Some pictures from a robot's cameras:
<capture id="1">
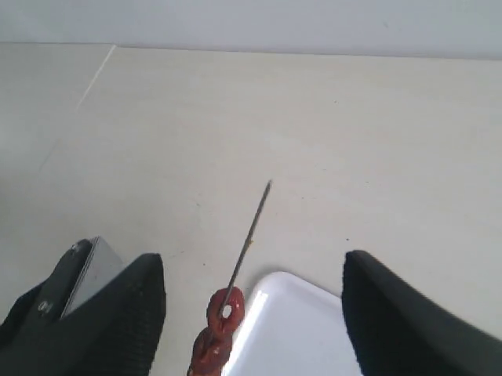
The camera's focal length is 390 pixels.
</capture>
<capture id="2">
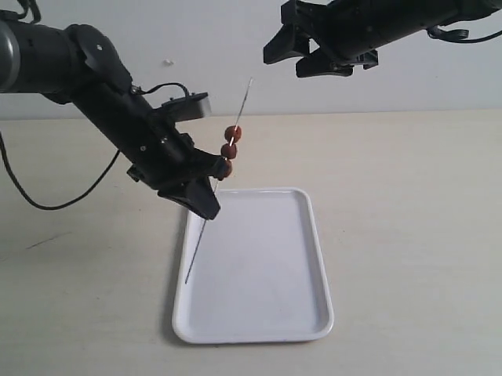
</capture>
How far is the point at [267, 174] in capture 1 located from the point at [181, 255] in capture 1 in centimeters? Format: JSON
{"result_cm": 14.5}
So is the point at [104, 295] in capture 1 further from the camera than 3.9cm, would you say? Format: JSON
{"result": true}
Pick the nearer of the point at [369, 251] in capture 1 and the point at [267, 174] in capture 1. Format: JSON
{"result": "point at [369, 251] in capture 1"}
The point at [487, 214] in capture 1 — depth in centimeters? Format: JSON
{"result_cm": 31.2}
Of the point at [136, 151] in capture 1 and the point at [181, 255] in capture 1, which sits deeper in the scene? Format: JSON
{"result": "point at [136, 151] in capture 1"}
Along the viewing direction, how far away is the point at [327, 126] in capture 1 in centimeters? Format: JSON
{"result_cm": 43.7}
